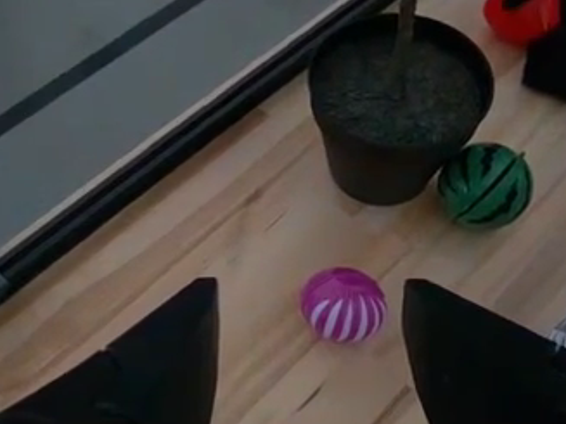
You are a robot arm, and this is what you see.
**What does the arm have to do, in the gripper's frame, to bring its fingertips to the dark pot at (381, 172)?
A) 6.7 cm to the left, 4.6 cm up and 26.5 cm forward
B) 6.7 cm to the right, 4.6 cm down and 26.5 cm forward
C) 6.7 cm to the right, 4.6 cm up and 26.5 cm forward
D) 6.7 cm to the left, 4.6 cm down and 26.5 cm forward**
B) 6.7 cm to the right, 4.6 cm down and 26.5 cm forward

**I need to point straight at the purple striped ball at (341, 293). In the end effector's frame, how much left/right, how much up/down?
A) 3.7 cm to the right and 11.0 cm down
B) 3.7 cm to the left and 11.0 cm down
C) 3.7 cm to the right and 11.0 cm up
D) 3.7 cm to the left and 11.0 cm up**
A) 3.7 cm to the right and 11.0 cm down

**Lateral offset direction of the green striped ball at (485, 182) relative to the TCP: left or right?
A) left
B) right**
B) right

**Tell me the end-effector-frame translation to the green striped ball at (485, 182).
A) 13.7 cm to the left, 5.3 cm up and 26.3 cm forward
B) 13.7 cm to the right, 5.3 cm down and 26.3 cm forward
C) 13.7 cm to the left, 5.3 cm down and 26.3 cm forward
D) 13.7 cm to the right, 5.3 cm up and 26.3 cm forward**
B) 13.7 cm to the right, 5.3 cm down and 26.3 cm forward

